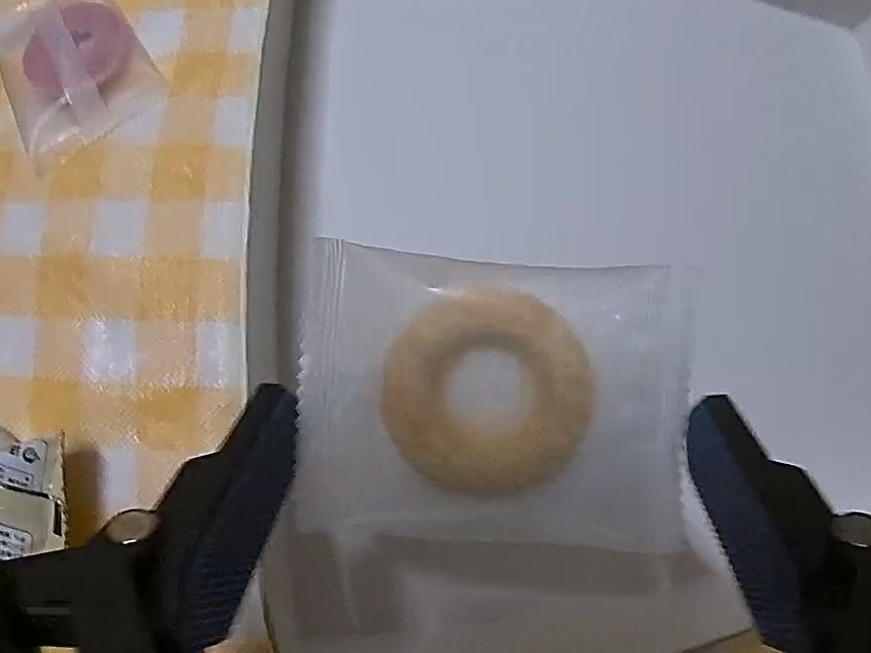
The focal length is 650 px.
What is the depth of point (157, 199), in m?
0.189
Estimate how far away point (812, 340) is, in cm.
24.2
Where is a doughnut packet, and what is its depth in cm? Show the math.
Pixel: (482, 403)
Edges: (486, 541), (503, 265)
Apparent size = sqrt((503 - 486)^2 + (541 - 265)^2) = 277 px
Actual size: about 9.0 cm
Depth = focal length * actual size / apparent size = 650 * 9.0 / 277 = 21.1 cm
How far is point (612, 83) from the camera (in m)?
0.250
